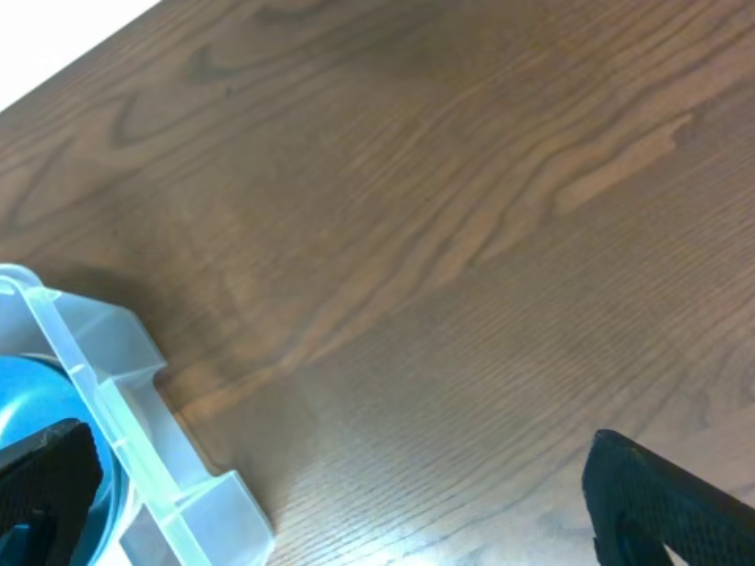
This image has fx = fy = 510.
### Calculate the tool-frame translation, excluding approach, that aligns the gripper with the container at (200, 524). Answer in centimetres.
8.5 cm left, 20.0 cm down

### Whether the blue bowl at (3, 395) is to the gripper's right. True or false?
False

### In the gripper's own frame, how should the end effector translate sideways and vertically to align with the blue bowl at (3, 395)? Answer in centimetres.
25.6 cm left, 17.2 cm down

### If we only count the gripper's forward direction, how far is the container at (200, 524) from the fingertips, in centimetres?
Approx. 15.4 cm

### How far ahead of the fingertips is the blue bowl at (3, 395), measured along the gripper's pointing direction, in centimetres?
Approx. 24.5 cm

